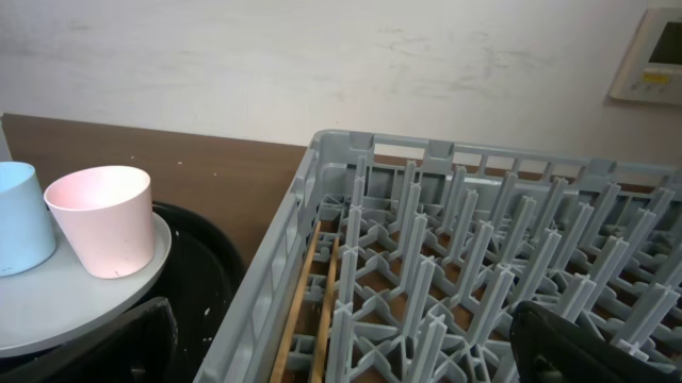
Operator: If the pink cup @ (98, 198) were moved to the other side of the wooden stick @ (285, 344), which way would it travel in the picture, left or right? Format: JSON
Robot: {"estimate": "right"}
Operator: After rotating the image 180 degrees, would the light-blue cup @ (27, 235) be shown lower than the wooden stick @ (285, 344)? Format: JSON
Robot: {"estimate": "yes"}
Operator: If the light-blue cup @ (27, 235) were moved to the opposite side of the gripper, would it then be to the left of the gripper from the camera's view? Format: JSON
Robot: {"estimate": "no"}
Operator: Taking rightward in the camera view as positive, is the sideways position of the pink cup @ (98, 198) minus that of the gripper negative or positive? Format: JSON
Robot: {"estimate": "negative"}
Operator: If this photo were flipped horizontally, which side of the light-blue cup @ (27, 235) would the wooden stick @ (285, 344) appear on, left or right? Format: JSON
Robot: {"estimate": "left"}
